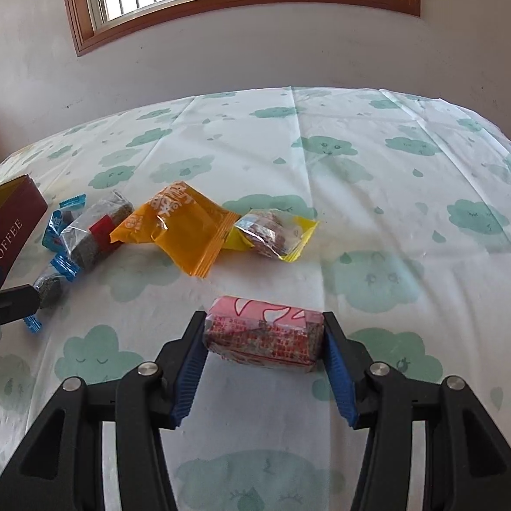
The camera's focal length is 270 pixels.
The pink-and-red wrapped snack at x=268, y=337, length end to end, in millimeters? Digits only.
48
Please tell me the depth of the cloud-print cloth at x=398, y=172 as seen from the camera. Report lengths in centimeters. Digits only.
21.8
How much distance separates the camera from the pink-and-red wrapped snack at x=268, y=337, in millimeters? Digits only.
100
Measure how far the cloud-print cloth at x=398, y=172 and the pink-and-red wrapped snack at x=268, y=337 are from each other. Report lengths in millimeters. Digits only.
201
